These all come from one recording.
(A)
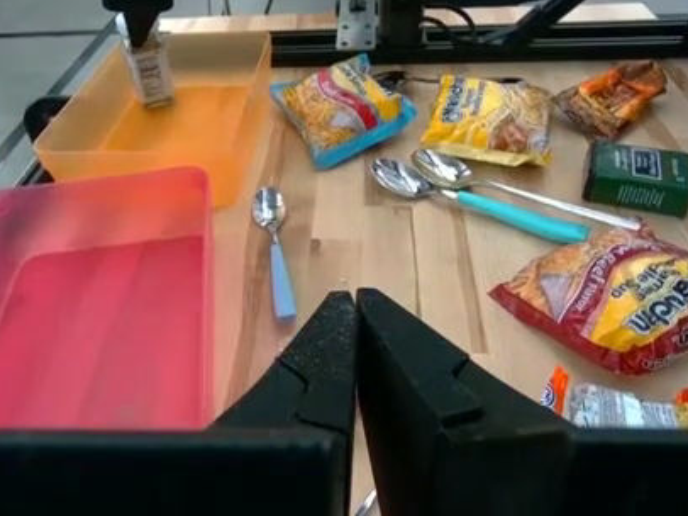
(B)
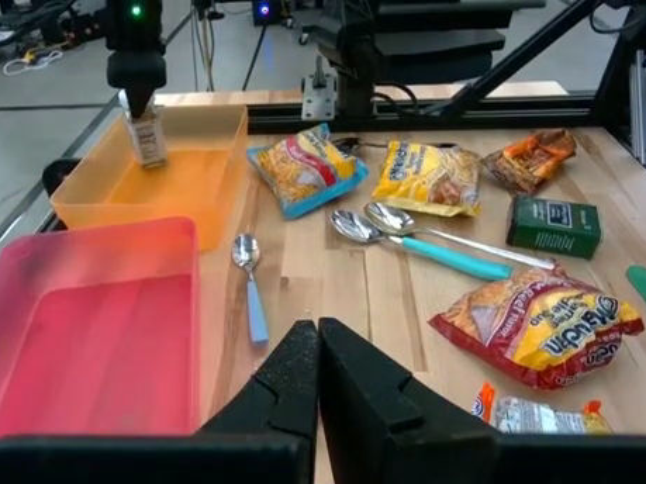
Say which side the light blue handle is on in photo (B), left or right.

Right

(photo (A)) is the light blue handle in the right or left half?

Right

